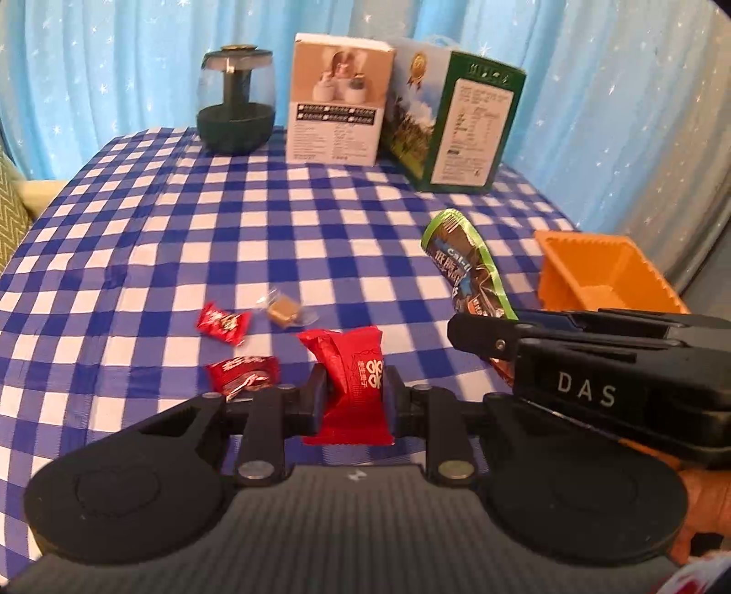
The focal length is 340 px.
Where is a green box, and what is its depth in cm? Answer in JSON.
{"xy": [457, 124], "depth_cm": 38.6}
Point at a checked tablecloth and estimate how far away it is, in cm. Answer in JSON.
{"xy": [229, 238], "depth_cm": 32.6}
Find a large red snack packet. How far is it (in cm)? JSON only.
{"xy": [354, 382], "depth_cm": 14.1}
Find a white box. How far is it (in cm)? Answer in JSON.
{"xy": [341, 98], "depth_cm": 41.2}
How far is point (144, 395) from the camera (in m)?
0.200
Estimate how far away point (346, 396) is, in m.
0.137
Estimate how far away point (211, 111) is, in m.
0.431
